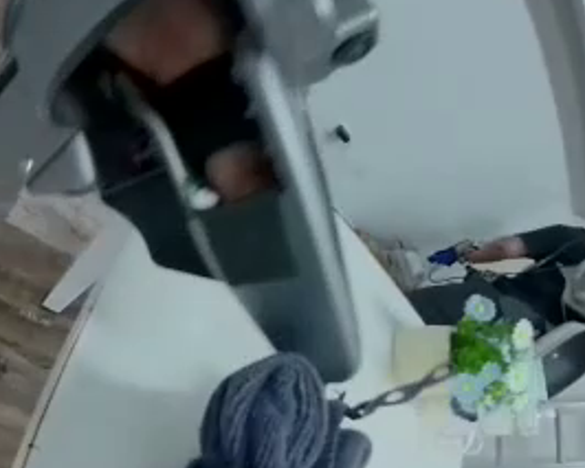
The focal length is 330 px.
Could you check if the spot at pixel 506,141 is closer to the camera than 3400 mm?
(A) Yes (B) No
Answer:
(A) Yes
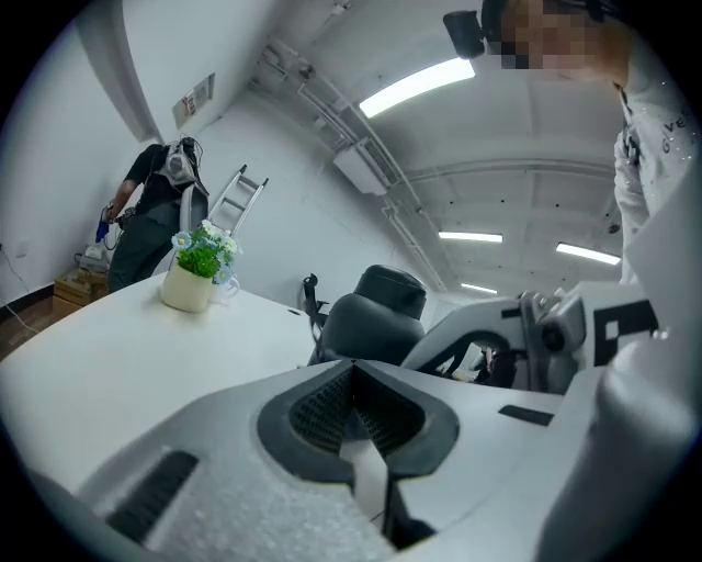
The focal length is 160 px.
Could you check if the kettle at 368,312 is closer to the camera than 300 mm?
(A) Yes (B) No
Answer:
(A) Yes
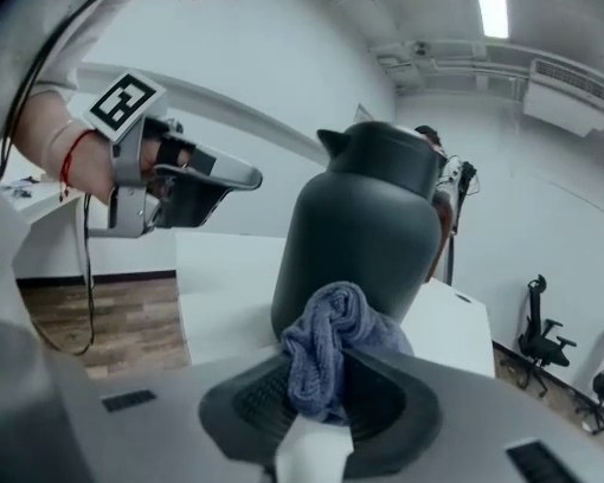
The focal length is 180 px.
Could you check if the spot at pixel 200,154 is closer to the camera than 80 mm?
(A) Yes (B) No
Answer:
(B) No
